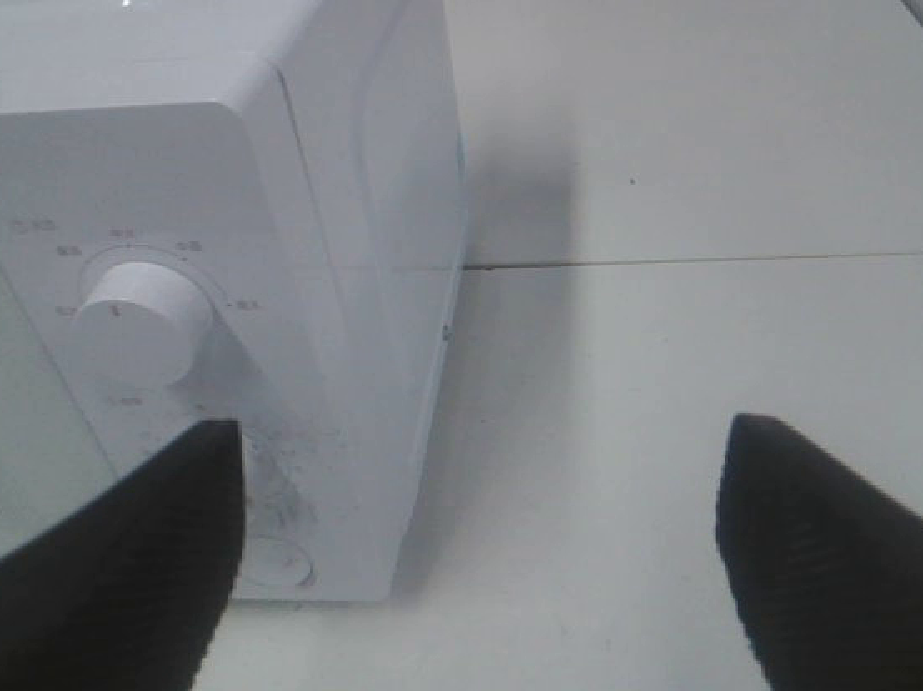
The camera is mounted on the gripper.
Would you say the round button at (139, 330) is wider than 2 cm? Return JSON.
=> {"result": true}
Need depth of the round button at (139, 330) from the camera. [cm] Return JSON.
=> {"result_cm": 24.9}
